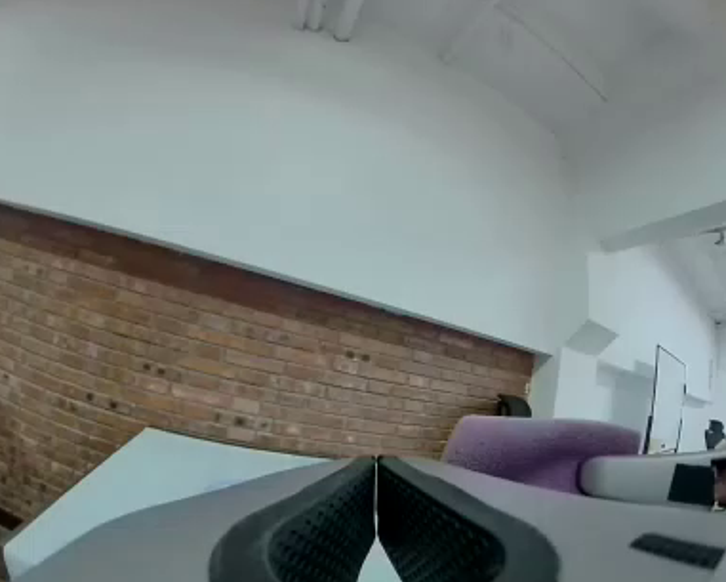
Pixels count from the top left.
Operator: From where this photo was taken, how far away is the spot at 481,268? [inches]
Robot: 52.1 in
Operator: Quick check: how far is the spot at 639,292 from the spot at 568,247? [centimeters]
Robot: 102.2 cm
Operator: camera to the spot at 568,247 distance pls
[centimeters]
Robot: 160.7 cm
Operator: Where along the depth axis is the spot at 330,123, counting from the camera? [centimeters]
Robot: 117.8 cm
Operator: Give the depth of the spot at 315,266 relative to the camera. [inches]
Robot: 41.6 in
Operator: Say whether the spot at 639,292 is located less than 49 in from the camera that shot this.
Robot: No
